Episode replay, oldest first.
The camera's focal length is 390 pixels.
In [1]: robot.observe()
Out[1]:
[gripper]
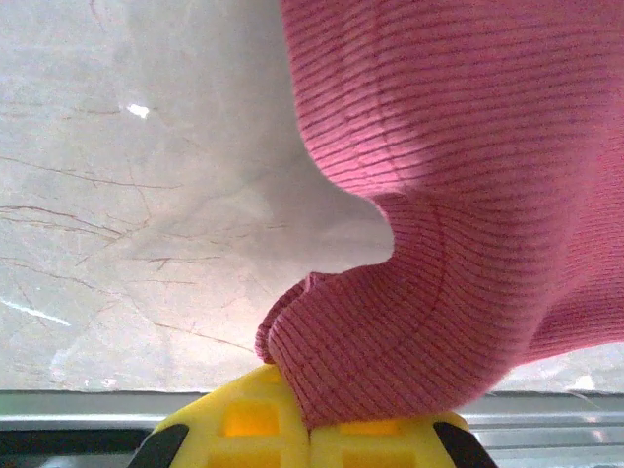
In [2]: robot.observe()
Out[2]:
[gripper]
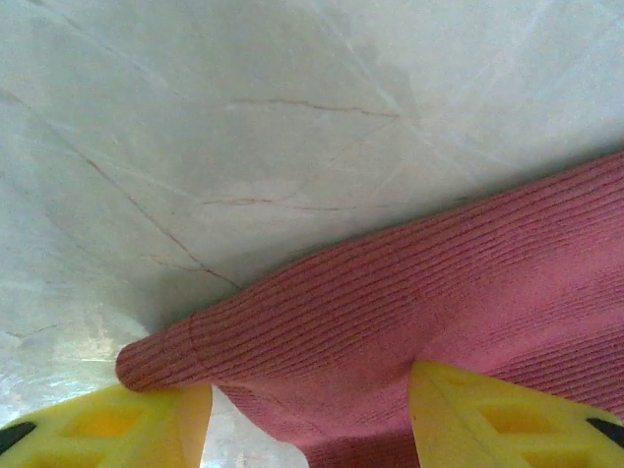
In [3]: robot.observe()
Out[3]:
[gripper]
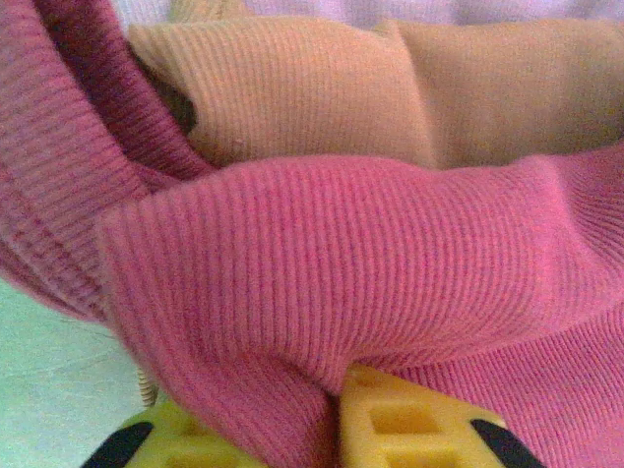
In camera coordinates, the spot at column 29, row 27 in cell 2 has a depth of 0.041 m.
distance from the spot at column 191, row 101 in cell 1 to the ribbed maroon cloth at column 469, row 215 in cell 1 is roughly 0.059 m
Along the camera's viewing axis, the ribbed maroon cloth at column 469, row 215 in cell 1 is 0.065 m out.
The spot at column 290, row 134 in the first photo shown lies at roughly 0.087 m from the camera.
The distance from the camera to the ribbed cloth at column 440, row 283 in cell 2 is 0.074 m.
